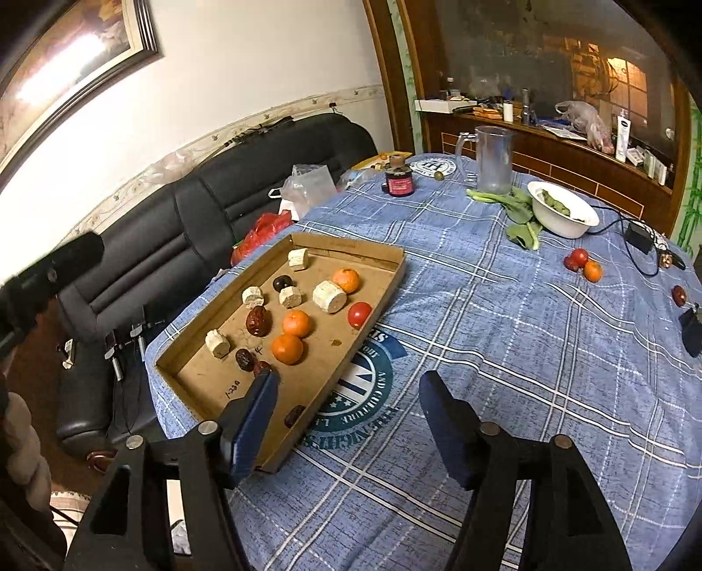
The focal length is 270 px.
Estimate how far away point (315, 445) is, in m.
0.227
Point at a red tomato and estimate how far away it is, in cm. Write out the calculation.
Position in the image: (360, 314)
Endpoints: (350, 325), (365, 302)
Apparent span = √((365 − 350)² + (325 − 302)²) = 27 px
Physical span ≈ 3.1 cm
Depth = focal length × physical span ÷ apparent span = 270 × 3.1 ÷ 27 = 31.0 cm
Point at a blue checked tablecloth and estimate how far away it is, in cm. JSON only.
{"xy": [504, 351], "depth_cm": 25.3}
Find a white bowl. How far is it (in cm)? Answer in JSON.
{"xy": [563, 215], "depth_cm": 30.4}
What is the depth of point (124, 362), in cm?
85.1
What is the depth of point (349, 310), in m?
0.306
